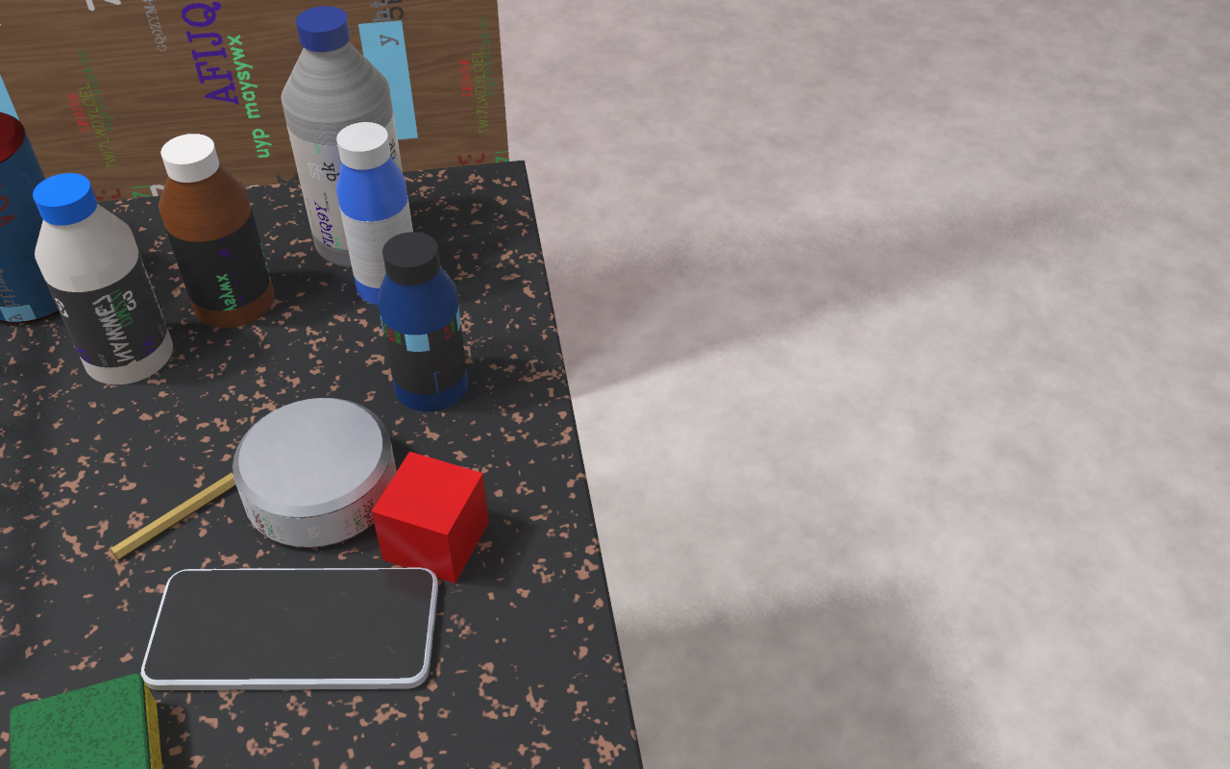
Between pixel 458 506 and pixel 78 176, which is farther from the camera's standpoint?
pixel 78 176

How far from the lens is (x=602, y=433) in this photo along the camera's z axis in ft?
5.20

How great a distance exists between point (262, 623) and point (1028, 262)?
1487 millimetres

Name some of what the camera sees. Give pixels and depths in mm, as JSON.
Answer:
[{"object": "bottle", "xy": [370, 202], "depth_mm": 726}]

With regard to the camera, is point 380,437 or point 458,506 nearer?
point 458,506

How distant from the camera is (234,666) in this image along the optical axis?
1.946 ft

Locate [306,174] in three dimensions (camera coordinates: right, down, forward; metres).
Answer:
(-0.196, -0.133, 0.766)

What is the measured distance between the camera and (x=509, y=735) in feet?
1.89

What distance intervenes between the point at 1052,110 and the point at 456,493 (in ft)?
5.86

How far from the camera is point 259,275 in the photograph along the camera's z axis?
0.76 metres

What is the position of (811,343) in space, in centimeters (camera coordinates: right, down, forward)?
(27.7, -5.8, 170.2)

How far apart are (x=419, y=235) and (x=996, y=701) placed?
94.0cm

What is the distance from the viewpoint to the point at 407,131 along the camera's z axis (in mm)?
1264

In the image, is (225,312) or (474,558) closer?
(474,558)

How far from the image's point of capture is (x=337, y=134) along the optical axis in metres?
0.73

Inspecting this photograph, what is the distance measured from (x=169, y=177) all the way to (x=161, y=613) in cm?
25.8

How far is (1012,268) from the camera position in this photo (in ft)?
5.95

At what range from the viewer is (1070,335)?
171.4cm
